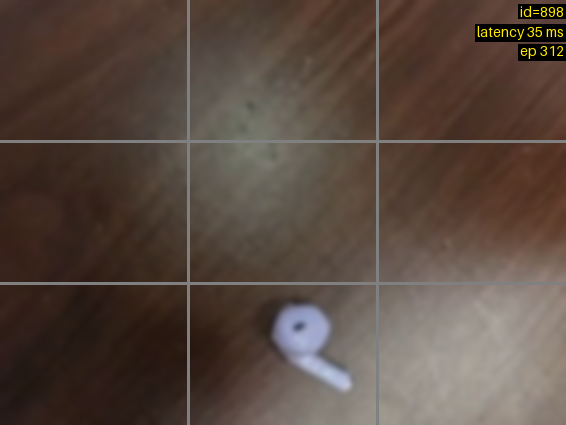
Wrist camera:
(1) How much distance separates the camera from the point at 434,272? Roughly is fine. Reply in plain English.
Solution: The depth is 0.18m.
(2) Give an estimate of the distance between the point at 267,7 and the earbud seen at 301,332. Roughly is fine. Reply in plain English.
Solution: The distance is about 0.11m.
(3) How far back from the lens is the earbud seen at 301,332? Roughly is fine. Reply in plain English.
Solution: 0.16m or so.
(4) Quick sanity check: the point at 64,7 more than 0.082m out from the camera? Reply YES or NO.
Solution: YES
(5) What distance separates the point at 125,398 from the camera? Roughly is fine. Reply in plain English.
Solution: Close to 0.17m.
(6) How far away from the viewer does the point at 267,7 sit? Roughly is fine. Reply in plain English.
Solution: I'd estimate 0.18m.
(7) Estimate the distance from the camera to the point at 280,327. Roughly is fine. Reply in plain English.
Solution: I'd estimate 0.16m.
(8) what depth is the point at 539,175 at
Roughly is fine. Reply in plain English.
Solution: I'd estimate 0.19m.
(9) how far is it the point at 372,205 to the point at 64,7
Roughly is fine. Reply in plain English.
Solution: About 0.13m, straight-line.
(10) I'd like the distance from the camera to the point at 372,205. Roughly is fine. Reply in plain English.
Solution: Close to 0.18m.
